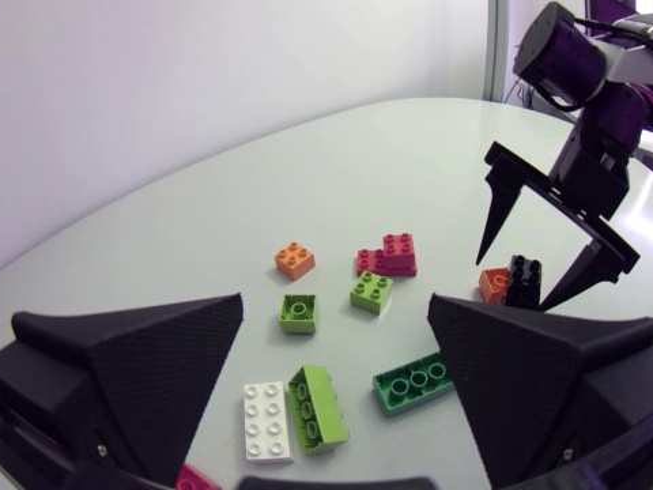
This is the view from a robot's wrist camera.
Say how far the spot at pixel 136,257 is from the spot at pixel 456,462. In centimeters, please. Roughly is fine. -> 44
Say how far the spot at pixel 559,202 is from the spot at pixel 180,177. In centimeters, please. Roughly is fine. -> 60
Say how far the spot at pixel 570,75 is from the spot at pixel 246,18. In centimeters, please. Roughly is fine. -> 62
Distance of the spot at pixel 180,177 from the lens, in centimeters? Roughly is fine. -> 55
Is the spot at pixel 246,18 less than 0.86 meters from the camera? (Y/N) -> Y.
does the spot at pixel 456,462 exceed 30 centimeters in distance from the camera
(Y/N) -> N.
